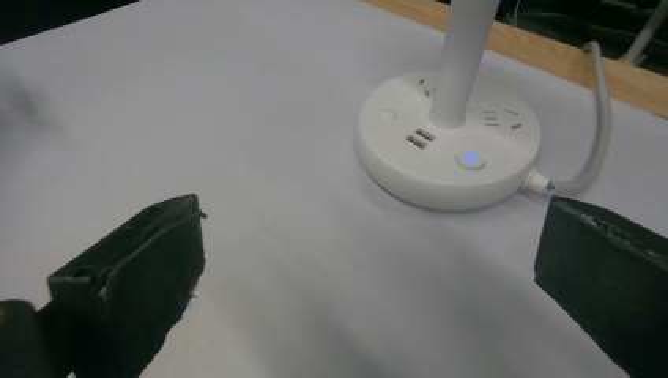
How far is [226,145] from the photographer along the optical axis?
0.261 metres

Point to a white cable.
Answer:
(599, 118)

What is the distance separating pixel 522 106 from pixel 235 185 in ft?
0.656

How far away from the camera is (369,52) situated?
33.3 cm

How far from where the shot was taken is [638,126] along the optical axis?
24.9 centimetres

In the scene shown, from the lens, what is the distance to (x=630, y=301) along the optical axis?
0.064 meters

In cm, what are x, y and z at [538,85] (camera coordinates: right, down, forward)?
(17.1, -8.6, 28.5)

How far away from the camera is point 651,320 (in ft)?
0.198

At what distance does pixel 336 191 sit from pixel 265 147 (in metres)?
0.070

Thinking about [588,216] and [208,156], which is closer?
[588,216]

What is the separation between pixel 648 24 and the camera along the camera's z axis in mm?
1259

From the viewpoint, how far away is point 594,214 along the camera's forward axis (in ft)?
0.240

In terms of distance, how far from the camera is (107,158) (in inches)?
10.25

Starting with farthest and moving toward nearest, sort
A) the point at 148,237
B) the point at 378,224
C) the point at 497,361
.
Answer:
the point at 378,224 → the point at 497,361 → the point at 148,237

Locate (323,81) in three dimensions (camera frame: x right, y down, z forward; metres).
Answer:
(-0.009, -0.097, 0.307)

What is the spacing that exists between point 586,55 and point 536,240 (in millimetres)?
265

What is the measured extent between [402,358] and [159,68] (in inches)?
13.23

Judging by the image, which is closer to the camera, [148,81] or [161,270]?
[161,270]
